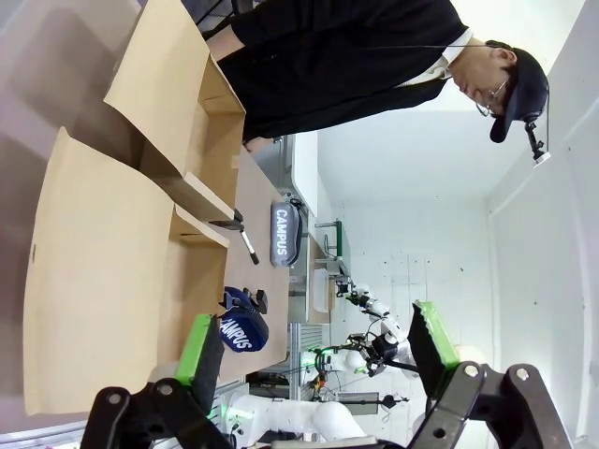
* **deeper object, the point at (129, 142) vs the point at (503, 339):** the point at (503, 339)
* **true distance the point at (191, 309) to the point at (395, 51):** 65 centimetres
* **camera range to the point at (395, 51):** 63 centimetres
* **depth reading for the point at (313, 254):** 233 centimetres
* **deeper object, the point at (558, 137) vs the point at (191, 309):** the point at (558, 137)
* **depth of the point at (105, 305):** 28 centimetres
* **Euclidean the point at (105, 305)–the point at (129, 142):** 26 centimetres
